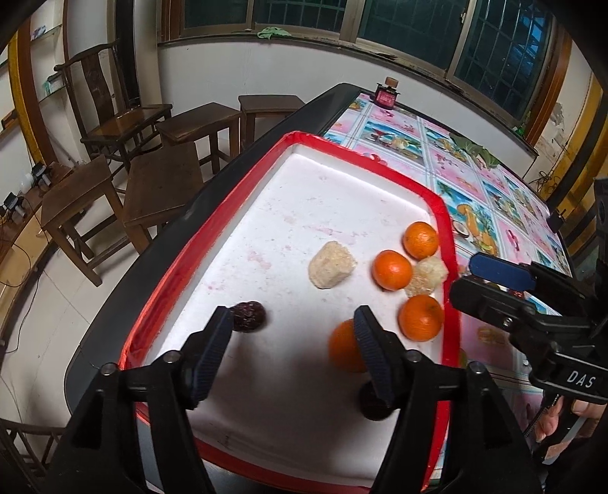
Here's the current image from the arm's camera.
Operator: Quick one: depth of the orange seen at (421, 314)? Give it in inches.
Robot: About 5.6 in.
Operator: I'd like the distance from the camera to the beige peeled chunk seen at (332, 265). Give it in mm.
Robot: About 156 mm.
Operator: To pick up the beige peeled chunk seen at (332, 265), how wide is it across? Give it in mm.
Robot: About 36 mm.
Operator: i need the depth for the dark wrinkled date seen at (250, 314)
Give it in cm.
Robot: About 13.8 cm.
